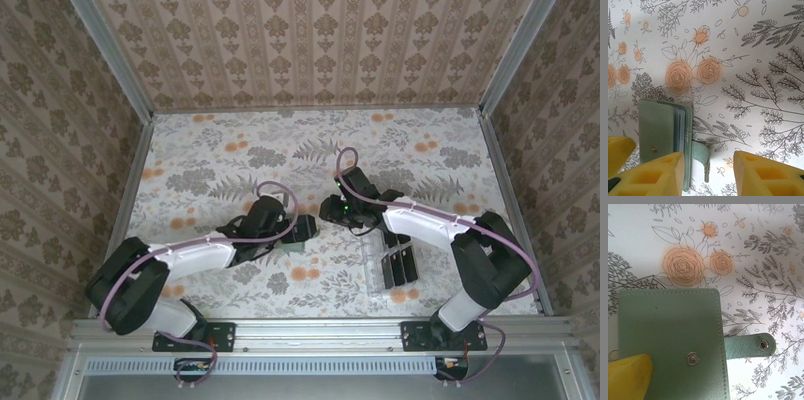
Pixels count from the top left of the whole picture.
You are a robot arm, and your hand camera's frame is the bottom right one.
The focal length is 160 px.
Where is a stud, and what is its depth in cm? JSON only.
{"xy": [692, 358], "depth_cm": 11.6}
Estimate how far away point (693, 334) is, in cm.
12.0
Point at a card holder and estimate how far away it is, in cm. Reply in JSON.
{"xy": [669, 339], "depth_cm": 11.3}
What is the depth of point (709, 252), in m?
0.168
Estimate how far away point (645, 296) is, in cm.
11.2
